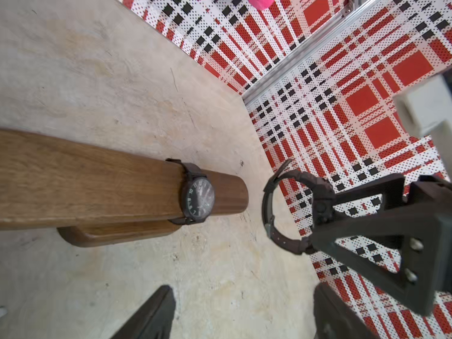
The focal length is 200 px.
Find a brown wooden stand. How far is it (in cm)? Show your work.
Pixel: (27, 180)
Endpoints: (59, 226), (72, 141)
Size in the image = √((72 - 59)² + (226 - 141)²) = 86 px
Real size ≈ 4.9 cm
Depth = focal length · real size / size in the image = 200 · 4.9 / 86 = 11.4 cm
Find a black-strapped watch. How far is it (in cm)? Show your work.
Pixel: (196, 193)
Endpoints: (189, 163), (193, 223)
Size in the image = √((193 - 189)² + (223 - 163)²) = 60 px
Real size ≈ 5.7 cm
Depth = focal length · real size / size in the image = 200 · 5.7 / 60 = 19.0 cm
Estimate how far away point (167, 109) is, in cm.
37.1
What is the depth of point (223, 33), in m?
0.590
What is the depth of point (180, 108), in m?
0.408
